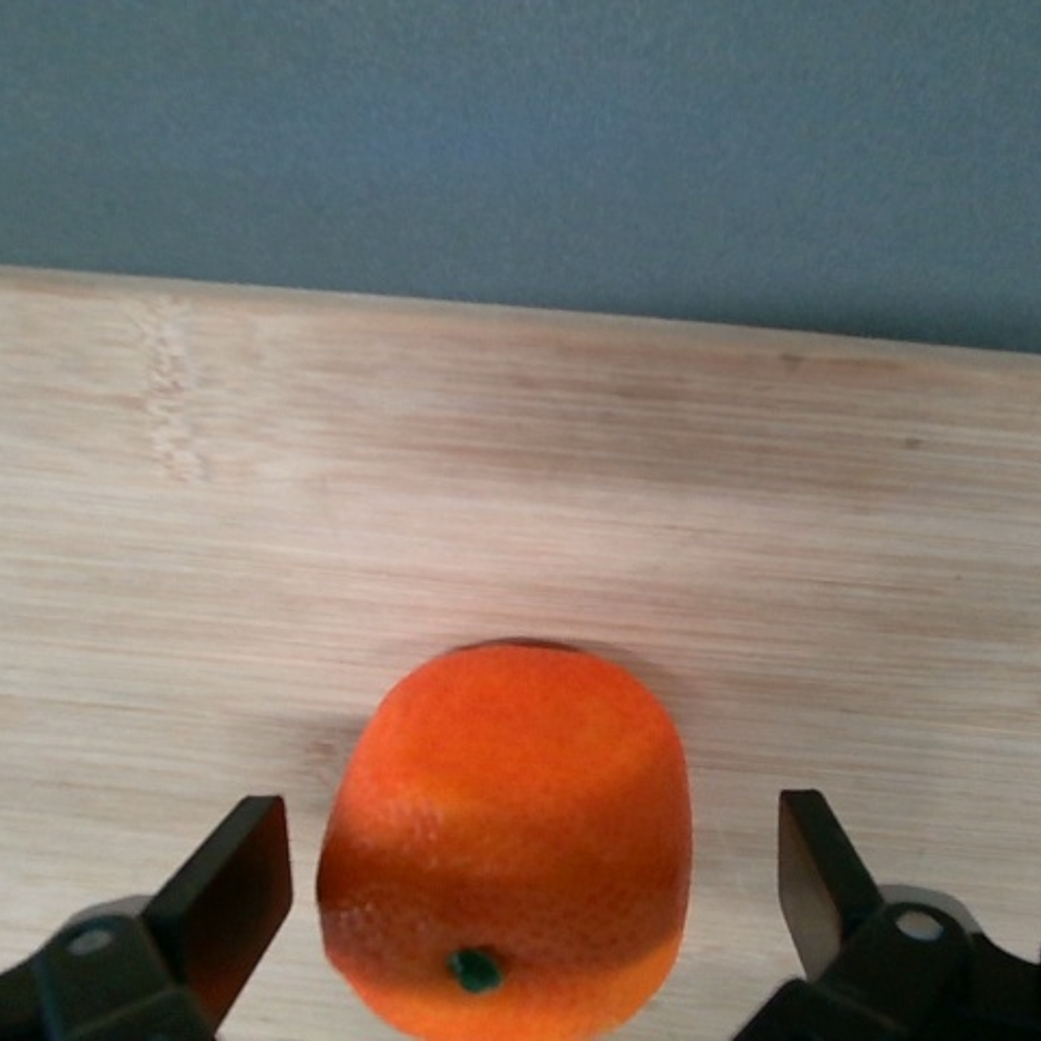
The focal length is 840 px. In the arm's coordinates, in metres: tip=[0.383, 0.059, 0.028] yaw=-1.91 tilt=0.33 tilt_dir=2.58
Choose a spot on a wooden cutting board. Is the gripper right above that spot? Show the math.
Wooden cutting board: at (957, 590)
Where the gripper would land: (537, 847)
Gap right in the image ≈ 0.080 m
Gap up in the image ≈ 0.046 m
Image right, in the arm's axes = (cos(yaw), sin(yaw)) = (cos(-1.91), sin(-1.91)) = (-0.333, -0.943)
Image up, in the arm's axes = (-sin(yaw), cos(yaw)) = (0.943, -0.333)
Move = gap right × image right + gap up × image up = 0.080 × (-0.333, -0.943) + 0.046 × (0.943, -0.333) = (0.017, -0.091) m
New position = tip + move = (0.383, 0.059) + (0.017, -0.091) = (0.400, -0.032) m
Length of the move = √(0.017² + (-0.091)²) = 0.093 m
Lined up (within 0.02 m)? 0.093 ≥ 0.02, so no
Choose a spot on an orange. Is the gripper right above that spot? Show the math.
Orange: at (504, 866)
Where the gripper would land: (537, 847)
Gap right in the image ≈ -0.001 m
Gap up in the image ≈ 0.023 m, after correcting for the viewing angle (in raw pixels, the point is below the landing spot)
Image right, in the arm's axes = (cos(yaw), sin(yaw)) = (cos(-1.91), sin(-1.91)) = (-0.333, -0.943)
Image up, in the arm's axes = (-sin(yaw), cos(yaw)) = (0.943, -0.333)
Move = gap right × image right + gap up × image up = -0.001 × (-0.333, -0.943) + 0.023 × (0.943, -0.333) = (0.022, -0.007) m
New position = tip + move = (0.383, 0.059) + (0.022, -0.007) = (0.405, 0.052) m
Length of the move = √(0.022² + (-0.007)²) = 0.023 m
Lined up (within 0.02 m)? 0.023 ≥ 0.02, so no
